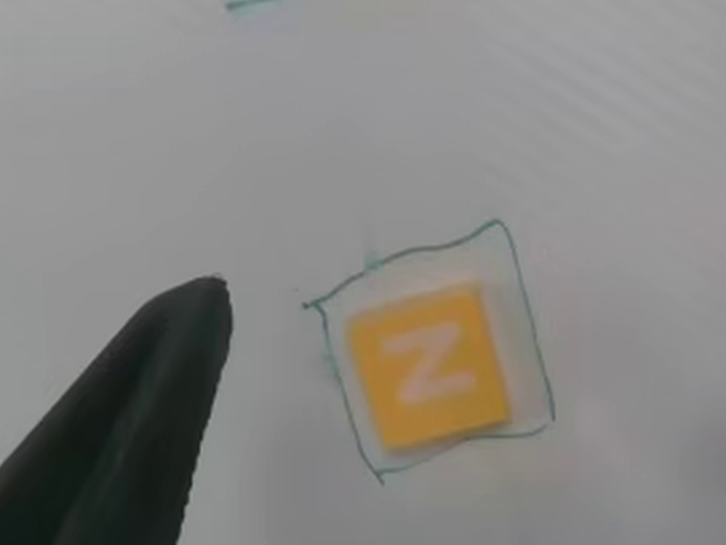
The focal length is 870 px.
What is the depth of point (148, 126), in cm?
19.6
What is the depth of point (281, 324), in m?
0.205
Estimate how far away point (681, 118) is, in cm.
19.2
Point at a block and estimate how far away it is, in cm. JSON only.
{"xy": [425, 356], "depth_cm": 19.7}
